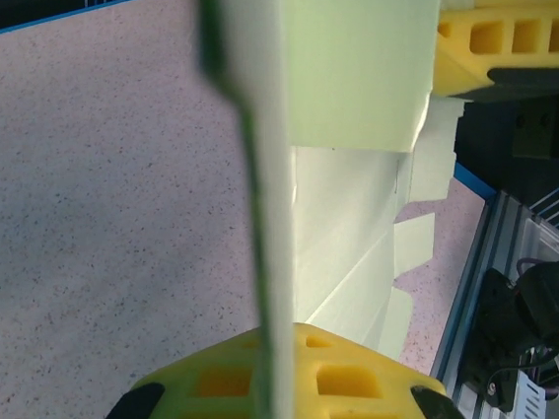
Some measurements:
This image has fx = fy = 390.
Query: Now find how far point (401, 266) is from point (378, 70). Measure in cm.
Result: Best guess: 19.2 cm.
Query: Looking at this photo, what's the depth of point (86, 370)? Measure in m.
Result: Estimated at 0.333 m.
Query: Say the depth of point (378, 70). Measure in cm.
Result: I'd say 7.6 cm.
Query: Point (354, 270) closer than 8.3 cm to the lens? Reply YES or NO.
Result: NO
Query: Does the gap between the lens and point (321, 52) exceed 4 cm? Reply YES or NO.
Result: YES
